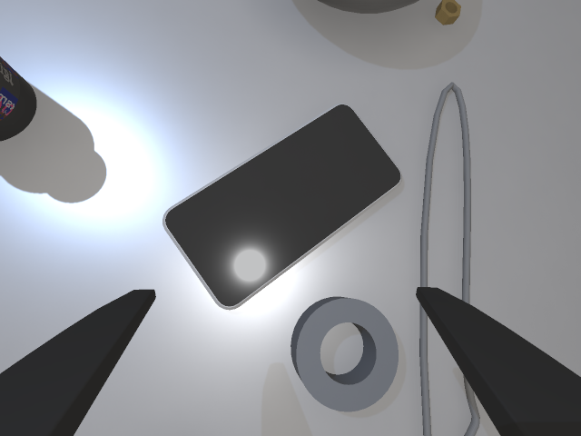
Prompt: Find the depth of the nut at pixel (448, 12).
(1) 47 centimeters
(2) 24 centimeters
Response: 2

Prompt: How far are the point at (571, 54) and the nut at pixel (448, 12) from each other?
(1) 12 centimeters
(2) 4 centimeters
(3) 7 centimeters
(4) 2 centimeters
Response: 1

Prompt: Is it more than 10 centimeters from the camera to the phone at pixel (280, 204)?
(1) Yes
(2) No
Response: 1

Prompt: Give me the depth of the point at (471, 256).
(1) 12 centimeters
(2) 21 centimeters
(3) 37 centimeters
Response: 2

Prompt: The point at (571, 54) closer than the point at (31, 103)?
(1) No
(2) Yes
Response: 1

Prompt: depth of the point at (138, 83)
(1) 20 centimeters
(2) 44 centimeters
Response: 1

Prompt: 30 centimeters: is the point at (49, 44) farther than that from the camera?
(1) Yes
(2) No
Response: 2

Prompt: What's the spatial distance between the phone at pixel (280, 204) and the point at (49, 44)?
(1) 8 centimeters
(2) 18 centimeters
(3) 12 centimeters
(4) 5 centimeters
Response: 2

